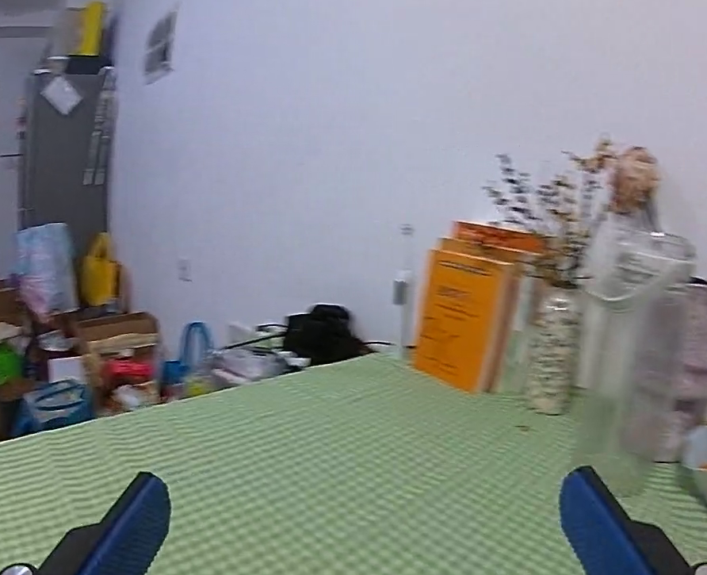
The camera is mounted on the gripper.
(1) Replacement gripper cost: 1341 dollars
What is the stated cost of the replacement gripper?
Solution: 1341 dollars
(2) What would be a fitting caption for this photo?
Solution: A gripper's view across a cloth-covered table with books and dried flowers, beside a cluttered corner.
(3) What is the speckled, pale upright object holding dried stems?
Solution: It is a vase.
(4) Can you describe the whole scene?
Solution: A table with a green checked cloth fills the foreground, with orange books, a vase of dried flowers and a tall clear container on its right side. Behind it is a plain pale wall, and on the left there is a jumble of bags, boxes and other items near a tall grey cabinet-like object. Two blue gripper fingers poke in at the bottom.
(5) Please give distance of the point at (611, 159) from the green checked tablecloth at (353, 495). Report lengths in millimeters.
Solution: As the crow flies, the point at (611, 159) to the green checked tablecloth at (353, 495) is 504 millimeters.
